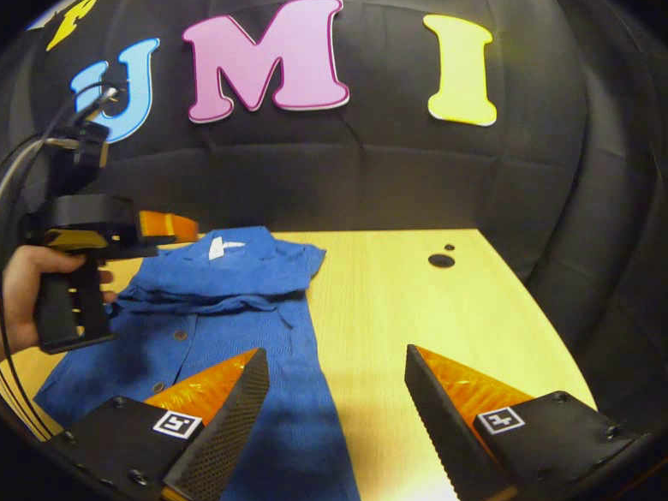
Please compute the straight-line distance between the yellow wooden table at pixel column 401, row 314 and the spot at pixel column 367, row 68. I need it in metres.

0.50 m

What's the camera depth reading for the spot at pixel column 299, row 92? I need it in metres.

0.45 m

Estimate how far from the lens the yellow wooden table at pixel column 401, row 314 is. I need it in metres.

0.39 m

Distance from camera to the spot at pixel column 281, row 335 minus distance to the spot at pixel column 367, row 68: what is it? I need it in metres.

-0.06 m

